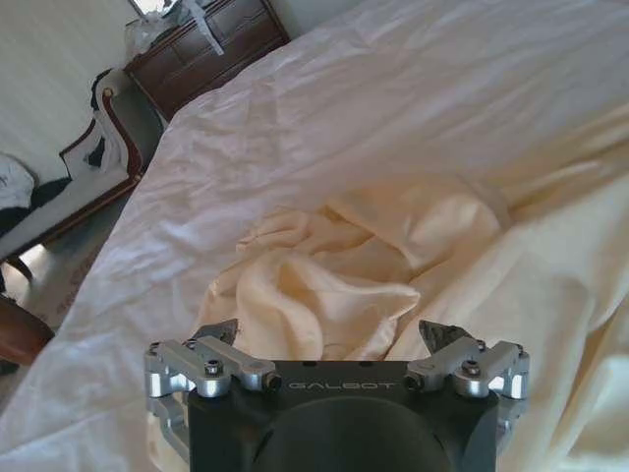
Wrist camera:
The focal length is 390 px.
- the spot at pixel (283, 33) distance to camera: 280.1cm
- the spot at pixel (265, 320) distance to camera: 26.7cm
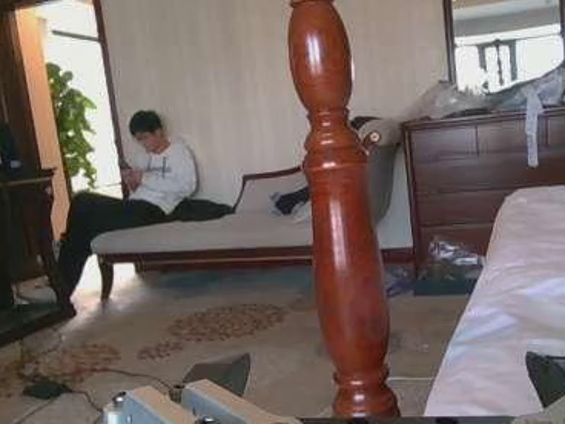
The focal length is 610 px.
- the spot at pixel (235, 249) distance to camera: 349.6cm
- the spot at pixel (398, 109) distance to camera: 376.4cm
